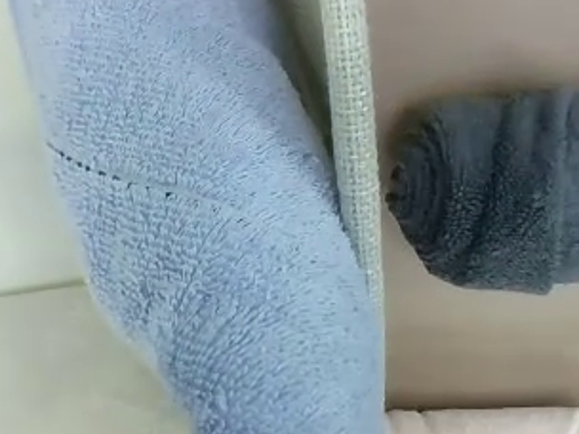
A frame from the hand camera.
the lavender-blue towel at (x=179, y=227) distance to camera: 111 millimeters.
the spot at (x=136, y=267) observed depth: 112 millimeters.
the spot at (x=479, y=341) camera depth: 343 millimeters.
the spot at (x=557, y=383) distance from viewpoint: 370 millimeters.
